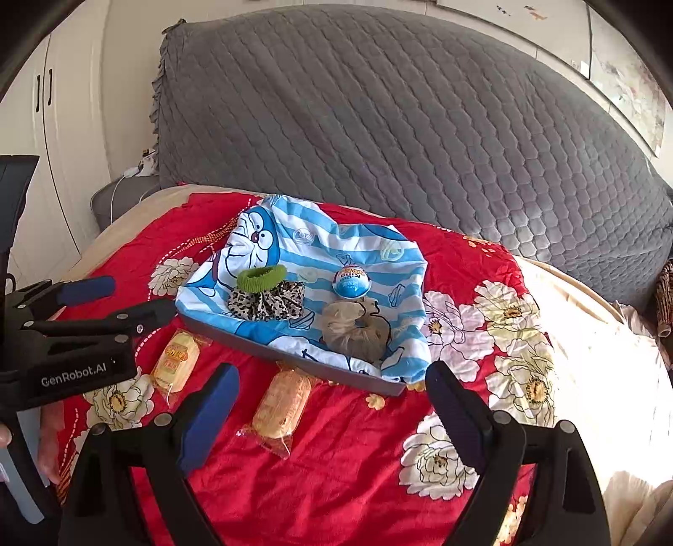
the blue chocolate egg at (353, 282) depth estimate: 337 mm
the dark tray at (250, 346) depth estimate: 286 mm
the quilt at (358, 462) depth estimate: 219 mm
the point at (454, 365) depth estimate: 295 mm
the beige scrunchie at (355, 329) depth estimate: 303 mm
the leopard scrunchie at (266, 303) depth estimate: 328 mm
